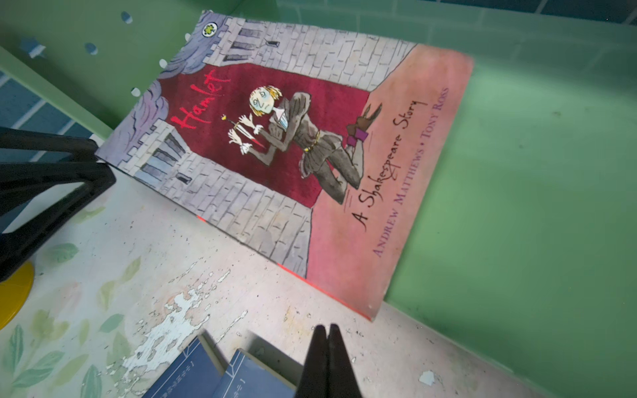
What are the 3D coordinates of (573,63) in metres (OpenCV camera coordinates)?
(0.142, -0.078, 0.128)

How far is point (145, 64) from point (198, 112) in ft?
0.220

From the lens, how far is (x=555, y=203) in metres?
0.099

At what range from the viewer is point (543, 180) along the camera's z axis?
104 mm

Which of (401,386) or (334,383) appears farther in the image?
(401,386)

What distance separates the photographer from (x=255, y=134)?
0.131 metres

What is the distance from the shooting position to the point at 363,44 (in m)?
0.131

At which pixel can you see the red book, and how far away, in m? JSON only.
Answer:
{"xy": [275, 144], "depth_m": 0.126}

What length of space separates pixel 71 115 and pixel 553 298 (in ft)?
0.869

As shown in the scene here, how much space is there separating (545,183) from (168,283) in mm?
325

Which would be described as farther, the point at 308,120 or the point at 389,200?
the point at 308,120

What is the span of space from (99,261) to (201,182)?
26.9 cm

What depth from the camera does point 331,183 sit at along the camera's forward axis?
4.39 inches

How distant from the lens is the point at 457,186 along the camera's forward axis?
0.109m

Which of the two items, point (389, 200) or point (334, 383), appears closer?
point (334, 383)

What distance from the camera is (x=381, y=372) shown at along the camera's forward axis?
189 millimetres

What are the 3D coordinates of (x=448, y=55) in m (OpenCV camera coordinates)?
(0.064, -0.074, 0.116)

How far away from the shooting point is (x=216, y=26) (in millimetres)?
170
